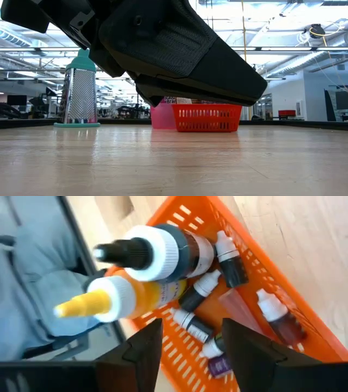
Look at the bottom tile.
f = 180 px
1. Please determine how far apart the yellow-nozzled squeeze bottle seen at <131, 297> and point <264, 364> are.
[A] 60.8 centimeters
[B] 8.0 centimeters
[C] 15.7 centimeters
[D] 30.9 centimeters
[B] 8.0 centimeters
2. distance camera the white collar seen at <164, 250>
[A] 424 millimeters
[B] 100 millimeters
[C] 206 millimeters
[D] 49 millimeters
[B] 100 millimeters
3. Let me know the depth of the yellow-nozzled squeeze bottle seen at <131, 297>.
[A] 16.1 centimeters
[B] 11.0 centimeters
[B] 11.0 centimeters
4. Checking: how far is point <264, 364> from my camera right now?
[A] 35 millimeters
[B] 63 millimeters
[B] 63 millimeters
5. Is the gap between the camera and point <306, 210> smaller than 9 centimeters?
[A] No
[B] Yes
[A] No
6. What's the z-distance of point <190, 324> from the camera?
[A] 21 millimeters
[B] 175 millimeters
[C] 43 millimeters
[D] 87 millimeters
[B] 175 millimeters
